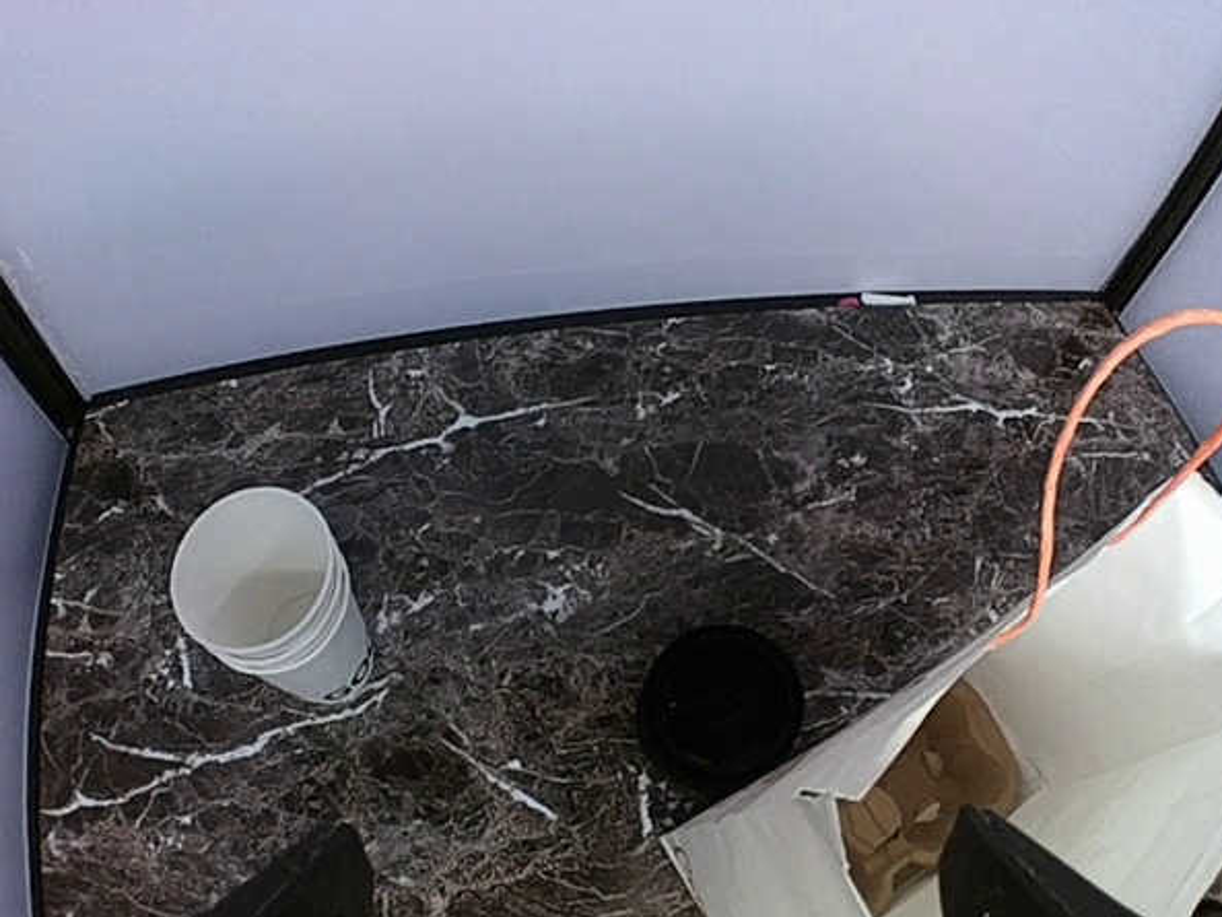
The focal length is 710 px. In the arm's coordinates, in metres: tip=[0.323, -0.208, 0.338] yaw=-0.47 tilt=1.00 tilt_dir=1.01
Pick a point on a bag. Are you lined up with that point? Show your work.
Bag: pixel (1138, 691)
Spot straight below the gripper: (579, 890)
Offset right in the picture ≈ 0.257 m
Offset up in the picture ≈ 0.063 m
Picture right, in the arm's axes = (cos(yaw), sin(yaw)) = (cos(-0.47), sin(-0.47)) = (0.892, -0.453)
Picture up, in the arm's axes = (-sin(yaw), cos(yaw)) = (0.453, 0.892)
Move = offset right × picture right + offset up × picture up = 0.257 × (0.892, -0.453) + 0.063 × (0.453, 0.892) = (0.258, -0.060) m
Goal = tip + move = (0.323, -0.208) + (0.258, -0.060) = (0.581, -0.268) m
Distance to move = √(0.258² + (-0.060)²) = 0.265 m
Lined up (within 0.02 m)? 0.265 ≥ 0.02, so no
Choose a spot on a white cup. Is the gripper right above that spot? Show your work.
White cup: pixel (258, 578)
Spot straight below the gripper: (579, 890)
Offset right in the picture ≈ -0.171 m
Offset up in the picture ≈ 0.132 m
Picture right, in the arm's axes = (cos(yaw), sin(yaw)) = (cos(-0.47), sin(-0.47)) = (0.892, -0.453)
Picture up, in the arm's axes = (-sin(yaw), cos(yaw)) = (0.453, 0.892)
Move = offset right × picture right + offset up × picture up = -0.171 × (0.892, -0.453) + 0.132 × (0.453, 0.892) = (-0.093, 0.195) m
Goal = tip + move = (0.323, -0.208) + (-0.093, 0.195) = (0.230, -0.013) m
Distance to move = √((-0.093)² + 0.195²) = 0.216 m
Lined up (within 0.02 m)? 0.216 ≥ 0.02, so no
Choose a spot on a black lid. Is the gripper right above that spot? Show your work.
Black lid: pixel (722, 705)
Spot straight below the gripper: (579, 890)
Offset right in the picture ≈ 0.076 m
Offset up in the picture ≈ 0.104 m
Picture right, in the arm's axes = (cos(yaw), sin(yaw)) = (cos(-0.47), sin(-0.47)) = (0.892, -0.453)
Picture up, in the arm's axes = (-sin(yaw), cos(yaw)) = (0.453, 0.892)
Move = offset right × picture right + offset up × picture up = 0.076 × (0.892, -0.453) + 0.104 × (0.453, 0.892) = (0.115, 0.058) m
Goal = tip + move = (0.323, -0.208) + (0.115, 0.058) = (0.438, -0.150) m
Distance to move = √(0.115² + 0.058²) = 0.129 m
Lined up (within 0.02 m)? 0.129 ≥ 0.02, so no
